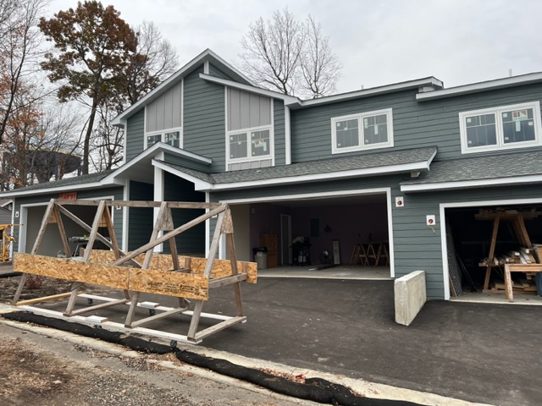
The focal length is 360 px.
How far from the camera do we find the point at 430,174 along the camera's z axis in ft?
25.9

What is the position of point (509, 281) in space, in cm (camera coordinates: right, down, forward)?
(472, 155, 709)

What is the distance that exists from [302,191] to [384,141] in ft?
9.16

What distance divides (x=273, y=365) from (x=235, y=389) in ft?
2.10

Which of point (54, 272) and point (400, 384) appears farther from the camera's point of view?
point (54, 272)

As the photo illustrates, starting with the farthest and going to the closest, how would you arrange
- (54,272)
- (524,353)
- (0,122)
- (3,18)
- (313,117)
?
(0,122), (3,18), (313,117), (54,272), (524,353)

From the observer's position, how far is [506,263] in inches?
293

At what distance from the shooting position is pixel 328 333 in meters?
5.18

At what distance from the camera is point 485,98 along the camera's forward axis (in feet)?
29.5

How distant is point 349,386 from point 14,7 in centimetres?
1825

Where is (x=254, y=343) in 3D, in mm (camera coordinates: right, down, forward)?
(-215, 1839, 4668)

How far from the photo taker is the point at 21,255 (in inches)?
241

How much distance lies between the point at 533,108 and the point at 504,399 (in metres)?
7.83

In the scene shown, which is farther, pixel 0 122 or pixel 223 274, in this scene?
pixel 0 122

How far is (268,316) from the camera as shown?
19.6 feet

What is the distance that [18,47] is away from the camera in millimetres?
15492

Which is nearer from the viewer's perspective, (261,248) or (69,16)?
(261,248)

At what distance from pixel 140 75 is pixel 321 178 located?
20.3m

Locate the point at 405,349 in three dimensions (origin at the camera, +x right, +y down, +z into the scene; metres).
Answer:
(1.70, 1.87, 4.54)

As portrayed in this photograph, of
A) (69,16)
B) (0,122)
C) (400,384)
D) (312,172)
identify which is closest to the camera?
(400,384)

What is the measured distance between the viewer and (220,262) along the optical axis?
5516 mm

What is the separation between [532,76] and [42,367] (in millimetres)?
10779

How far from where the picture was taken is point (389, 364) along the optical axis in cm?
405
